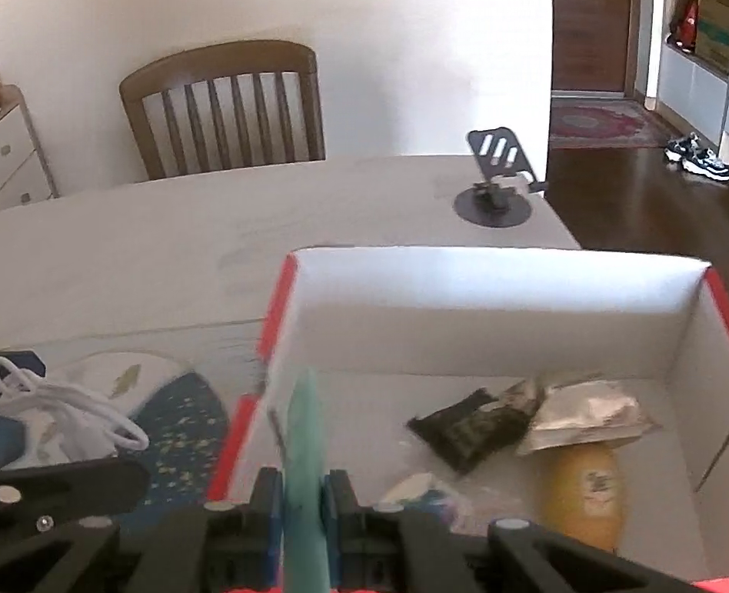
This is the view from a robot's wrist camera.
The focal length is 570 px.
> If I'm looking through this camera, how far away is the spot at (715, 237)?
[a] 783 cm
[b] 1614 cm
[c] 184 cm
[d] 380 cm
c
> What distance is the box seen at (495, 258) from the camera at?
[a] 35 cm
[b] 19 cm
a
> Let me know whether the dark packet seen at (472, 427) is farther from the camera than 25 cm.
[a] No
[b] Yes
b
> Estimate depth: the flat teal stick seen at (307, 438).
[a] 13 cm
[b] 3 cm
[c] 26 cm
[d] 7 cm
a
